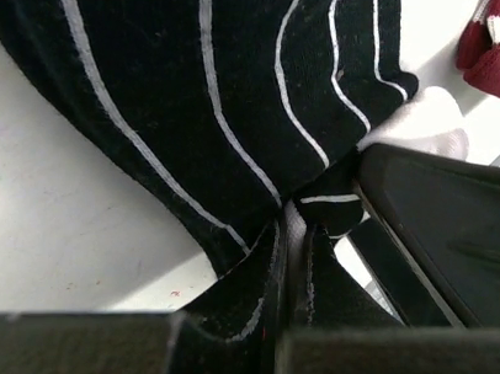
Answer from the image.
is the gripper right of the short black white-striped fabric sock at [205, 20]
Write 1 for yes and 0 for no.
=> 1
